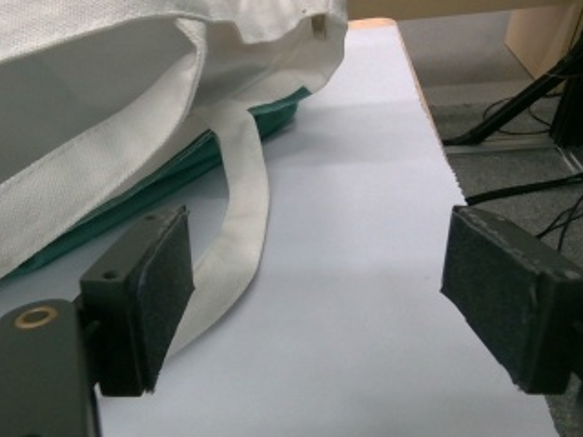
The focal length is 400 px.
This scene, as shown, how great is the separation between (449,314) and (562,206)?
1.210m

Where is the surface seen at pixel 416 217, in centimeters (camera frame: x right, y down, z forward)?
(6.0, 0.0, 19.0)

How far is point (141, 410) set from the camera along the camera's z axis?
141mm

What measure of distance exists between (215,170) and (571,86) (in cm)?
135.0

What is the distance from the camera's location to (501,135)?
137.9 cm

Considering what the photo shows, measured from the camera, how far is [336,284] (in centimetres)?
16.8

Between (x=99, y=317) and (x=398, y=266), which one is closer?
(x=99, y=317)

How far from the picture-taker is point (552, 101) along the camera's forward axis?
4.719ft

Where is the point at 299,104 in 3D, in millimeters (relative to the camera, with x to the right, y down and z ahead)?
(6, -84, 293)

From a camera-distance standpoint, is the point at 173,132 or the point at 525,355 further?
the point at 173,132

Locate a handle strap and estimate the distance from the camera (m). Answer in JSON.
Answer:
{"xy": [239, 210], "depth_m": 0.208}

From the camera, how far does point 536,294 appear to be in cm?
7.0

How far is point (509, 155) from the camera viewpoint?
51.50 inches

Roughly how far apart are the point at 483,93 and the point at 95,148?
181.1cm

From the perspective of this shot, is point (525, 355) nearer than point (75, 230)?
Yes

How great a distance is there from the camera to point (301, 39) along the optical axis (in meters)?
0.228

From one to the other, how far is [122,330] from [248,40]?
17.5cm

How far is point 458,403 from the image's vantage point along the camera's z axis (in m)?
0.126
